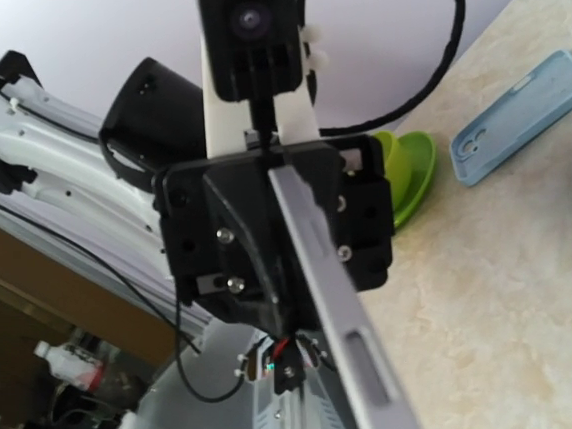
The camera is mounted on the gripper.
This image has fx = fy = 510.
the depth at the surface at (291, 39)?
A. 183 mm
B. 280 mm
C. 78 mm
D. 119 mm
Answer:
A
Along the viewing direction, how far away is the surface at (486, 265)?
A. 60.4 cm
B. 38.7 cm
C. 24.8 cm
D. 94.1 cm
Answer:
B
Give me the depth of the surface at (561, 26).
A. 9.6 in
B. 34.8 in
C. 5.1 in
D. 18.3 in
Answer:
D
